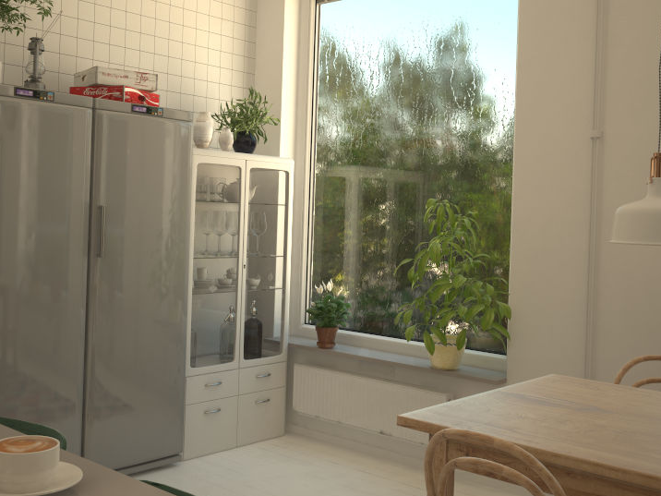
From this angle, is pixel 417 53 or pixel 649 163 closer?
pixel 649 163

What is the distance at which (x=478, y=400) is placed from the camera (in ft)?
7.75

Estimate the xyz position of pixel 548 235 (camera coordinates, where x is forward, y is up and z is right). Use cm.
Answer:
(377, 6, 100)

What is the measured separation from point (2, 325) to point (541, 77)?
2607 mm

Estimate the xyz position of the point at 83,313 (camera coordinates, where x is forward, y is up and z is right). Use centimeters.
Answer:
(362, -29, -110)

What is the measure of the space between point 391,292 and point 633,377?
1439 mm

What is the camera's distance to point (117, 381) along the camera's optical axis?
3770mm

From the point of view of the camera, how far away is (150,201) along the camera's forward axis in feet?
12.6

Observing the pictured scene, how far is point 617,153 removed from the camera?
356 centimetres

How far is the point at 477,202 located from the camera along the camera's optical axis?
4208mm

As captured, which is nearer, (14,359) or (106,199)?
(14,359)

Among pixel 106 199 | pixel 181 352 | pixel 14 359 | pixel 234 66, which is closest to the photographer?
pixel 14 359

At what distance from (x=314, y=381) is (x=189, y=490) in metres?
1.06

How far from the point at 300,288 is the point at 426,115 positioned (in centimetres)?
132

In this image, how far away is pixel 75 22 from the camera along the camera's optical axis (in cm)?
407

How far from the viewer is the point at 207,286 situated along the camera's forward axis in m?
4.24

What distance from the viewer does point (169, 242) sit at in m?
3.95

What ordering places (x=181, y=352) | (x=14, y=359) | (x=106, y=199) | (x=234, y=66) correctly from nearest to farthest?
1. (x=14, y=359)
2. (x=106, y=199)
3. (x=181, y=352)
4. (x=234, y=66)

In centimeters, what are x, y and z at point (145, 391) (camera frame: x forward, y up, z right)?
(389, -68, -88)

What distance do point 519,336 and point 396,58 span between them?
5.55 ft

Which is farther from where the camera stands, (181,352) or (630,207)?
(181,352)

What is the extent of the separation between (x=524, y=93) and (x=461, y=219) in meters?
0.67

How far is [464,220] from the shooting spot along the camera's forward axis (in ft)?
13.1
